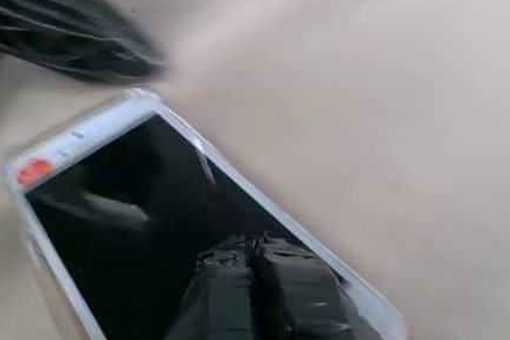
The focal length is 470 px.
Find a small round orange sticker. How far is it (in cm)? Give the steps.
Location: (32, 171)
Edge pixels: (17, 178), (49, 162)
Apparent span = sqrt((49 - 17)^2 + (178 - 162)^2) = 36 px
Actual span ≈ 1.2 cm
Depth = focal length * actual span / apparent span = 470 * 1.2 / 36 = 15.7 cm
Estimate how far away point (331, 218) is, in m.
0.133
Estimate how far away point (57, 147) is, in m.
0.168
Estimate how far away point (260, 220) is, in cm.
13.6
